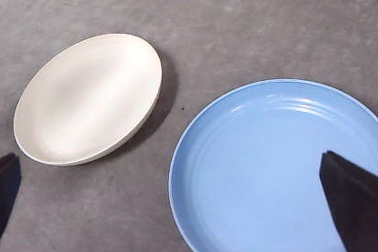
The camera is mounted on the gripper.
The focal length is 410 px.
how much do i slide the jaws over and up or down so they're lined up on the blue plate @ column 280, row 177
Jog 10.2 centimeters to the right and 16.0 centimeters down.
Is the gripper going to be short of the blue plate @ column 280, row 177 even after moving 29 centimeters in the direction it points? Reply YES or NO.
NO
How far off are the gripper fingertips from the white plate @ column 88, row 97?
About 42.8 centimeters from the white plate @ column 88, row 97.
